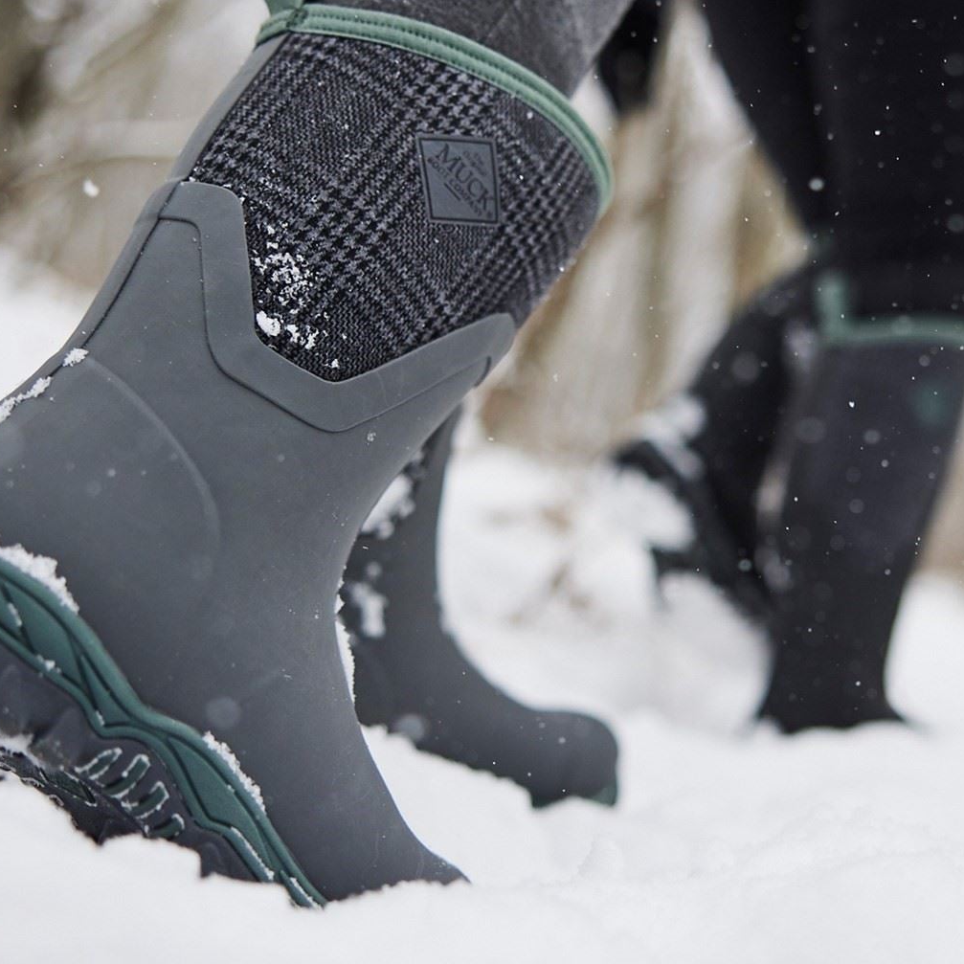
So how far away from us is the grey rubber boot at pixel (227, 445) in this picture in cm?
Approximately 51.0cm.
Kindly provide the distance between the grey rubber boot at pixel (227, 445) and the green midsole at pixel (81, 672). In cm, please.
Approximately 8.9cm.
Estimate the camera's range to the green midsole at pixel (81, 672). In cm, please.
Approximately 47.8cm.
